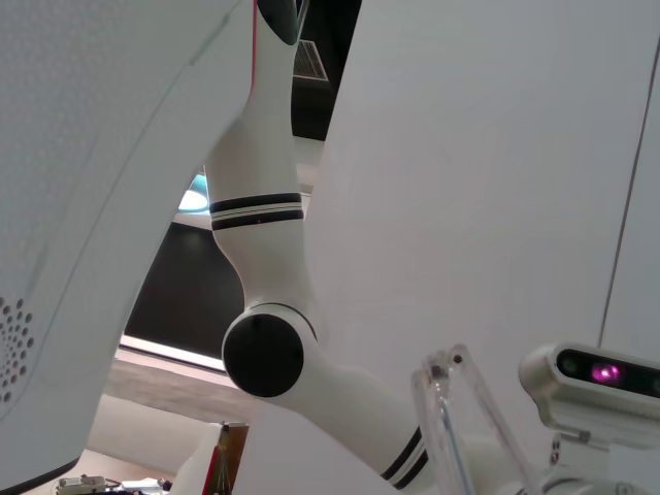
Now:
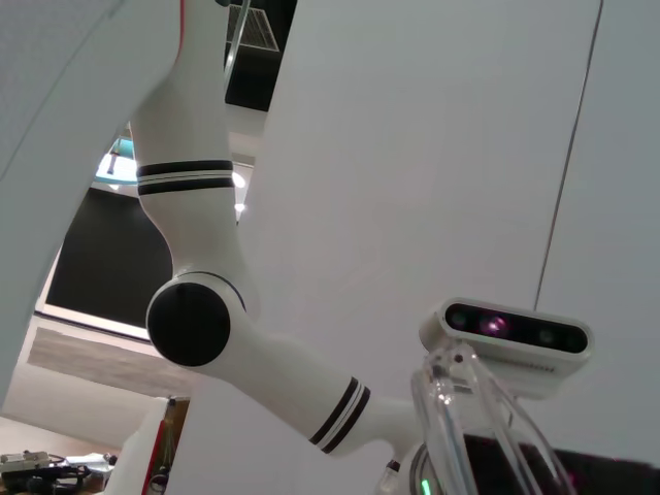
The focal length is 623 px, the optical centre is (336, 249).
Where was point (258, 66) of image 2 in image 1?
[310, 97]
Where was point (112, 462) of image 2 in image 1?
[167, 487]
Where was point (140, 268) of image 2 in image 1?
[193, 294]
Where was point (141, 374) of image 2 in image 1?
[193, 399]
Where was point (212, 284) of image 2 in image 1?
[285, 315]
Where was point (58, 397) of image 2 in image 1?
[113, 421]
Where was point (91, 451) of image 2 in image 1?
[145, 476]
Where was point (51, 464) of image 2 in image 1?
[107, 489]
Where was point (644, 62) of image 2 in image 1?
out of view
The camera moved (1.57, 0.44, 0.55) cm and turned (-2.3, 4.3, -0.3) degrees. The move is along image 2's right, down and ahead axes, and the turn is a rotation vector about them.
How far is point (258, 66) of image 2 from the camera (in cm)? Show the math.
Same point in image 1: (310, 97)
Lens distortion: small
With the camera's turn undone = (310, 97) rotated by (2.3, -4.3, 0.3) degrees = (263, 69)
Parallax in x = 263 - 258 = 5 px, too small to triangulate
Depth ≈ 436.8 cm
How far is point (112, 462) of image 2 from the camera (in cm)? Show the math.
Same point in image 1: (167, 487)
Lens distortion: small
With the camera's turn undone = (167, 487) rotated by (2.3, -4.3, 0.3) degrees = (117, 463)
Parallax in x = 117 - 112 = 5 px, too small to triangulate
Depth ≈ 335.8 cm
